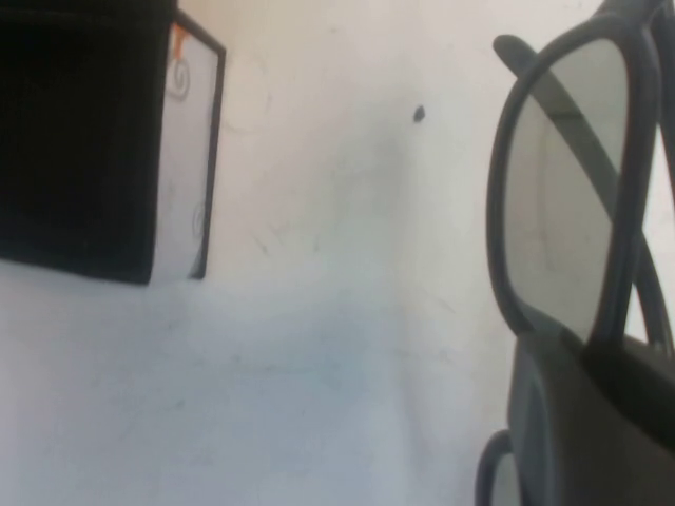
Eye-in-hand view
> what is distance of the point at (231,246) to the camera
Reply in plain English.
It's roughly 7.5 in from the lens.
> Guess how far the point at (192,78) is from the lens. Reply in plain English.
The depth is 7.0 in.
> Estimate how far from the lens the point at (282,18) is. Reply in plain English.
7.2 in, roughly.
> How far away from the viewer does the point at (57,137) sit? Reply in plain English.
It's 6.3 in away.
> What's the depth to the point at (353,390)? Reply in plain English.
7.3 in, roughly.
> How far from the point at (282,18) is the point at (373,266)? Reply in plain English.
3.0 in
